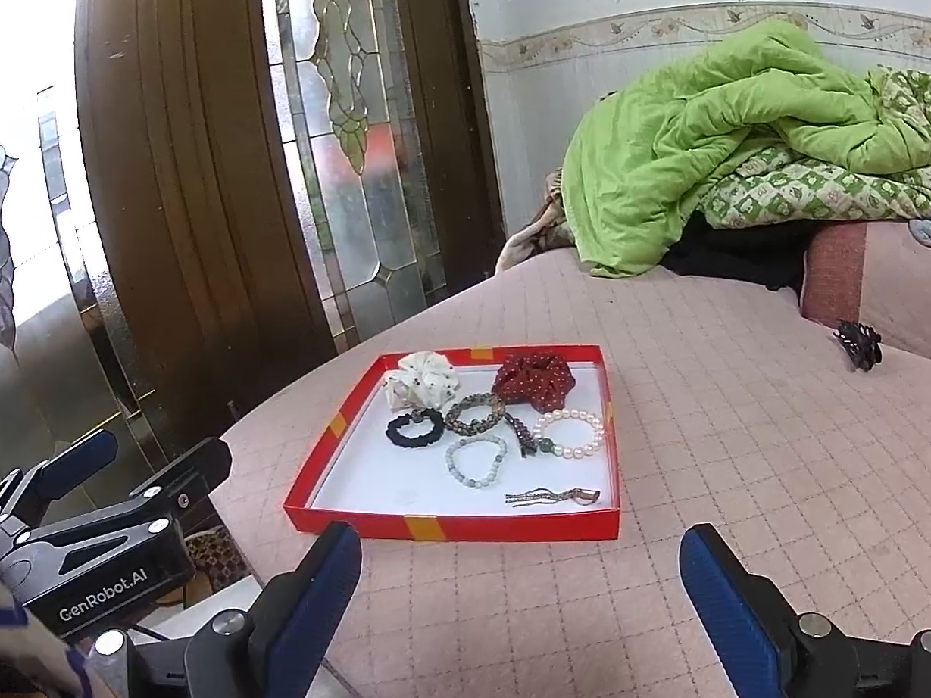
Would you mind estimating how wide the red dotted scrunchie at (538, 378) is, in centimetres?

7.7

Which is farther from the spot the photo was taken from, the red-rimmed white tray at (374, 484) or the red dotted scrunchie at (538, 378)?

red dotted scrunchie

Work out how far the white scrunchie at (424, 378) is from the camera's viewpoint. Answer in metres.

0.482

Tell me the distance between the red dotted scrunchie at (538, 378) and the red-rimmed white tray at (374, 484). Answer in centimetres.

18.7

